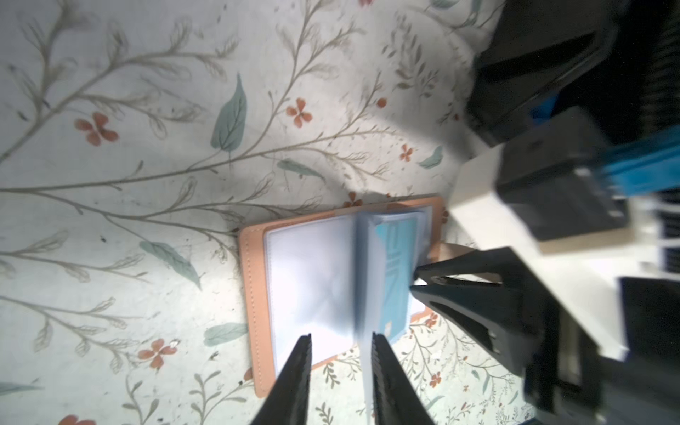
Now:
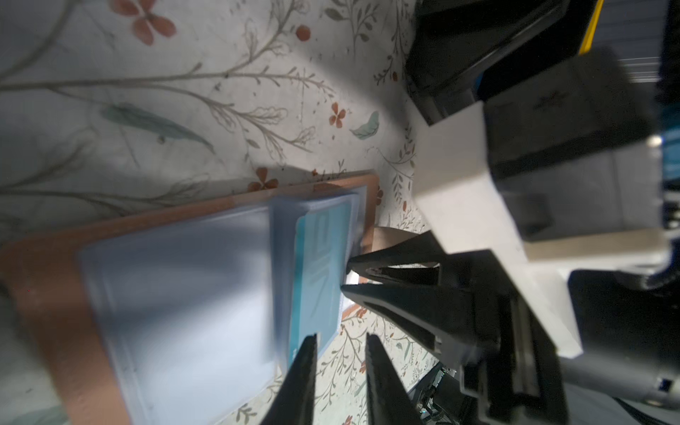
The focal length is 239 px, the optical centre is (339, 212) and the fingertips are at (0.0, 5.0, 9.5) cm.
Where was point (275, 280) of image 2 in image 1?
[355, 270]
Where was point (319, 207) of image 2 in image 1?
[390, 219]
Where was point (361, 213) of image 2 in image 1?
[427, 229]
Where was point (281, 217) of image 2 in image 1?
[363, 225]
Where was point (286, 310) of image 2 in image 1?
[363, 292]
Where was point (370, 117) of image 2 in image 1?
[434, 151]
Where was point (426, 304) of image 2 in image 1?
[478, 299]
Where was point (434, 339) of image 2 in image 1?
[488, 334]
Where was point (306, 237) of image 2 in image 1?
[379, 241]
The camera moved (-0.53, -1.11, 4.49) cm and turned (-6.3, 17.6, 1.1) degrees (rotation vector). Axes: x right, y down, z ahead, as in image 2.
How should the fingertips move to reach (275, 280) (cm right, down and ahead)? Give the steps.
Match in image 1: (355, 270)
Lens distortion: small
Without the rotation = (355, 270) rotated by (6.3, -17.6, -1.1) degrees = (282, 244)
Disparity in y = 244 - 280 = -36 px
Pixels from centre = 244 - 212 = 32 px
Depth = (focal length * move down - pixels from centre * move ahead) / disparity = (239 * (-1.11) - 32 * 4.49) / (-36) = (-265.29 - 143.68) / (-36) = -408.97 / (-36) = 11.4 cm
Right of the camera: about -3.1 cm
Down from the camera: about 3.1 cm
From the fingertips = (right, down, depth) - fingertips = (-3.1, 3.1, 11.4) - (0.0, 5.0, 9.5) = (-3.1, -1.9, 1.9) cm
Between the fingers? no
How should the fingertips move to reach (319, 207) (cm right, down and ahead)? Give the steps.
Match in image 1: (390, 219)
Lens distortion: small, but non-square pixels can throw off triangulation
Depth by eye: about 11.6 cm
Right of the camera = (x - centre x) * depth / focal length = (319 - 339) * 11.6 / 239 = -1.0 cm
Down from the camera = (y - centre y) * depth / focal length = (207 - 212) * 11.6 / 239 = -0.2 cm
From the fingertips = (right, down, depth) - fingertips = (-1.0, -0.2, 11.6) - (0.0, 5.0, 9.5) = (-1.0, -5.2, 2.1) cm
Between the fingers? no
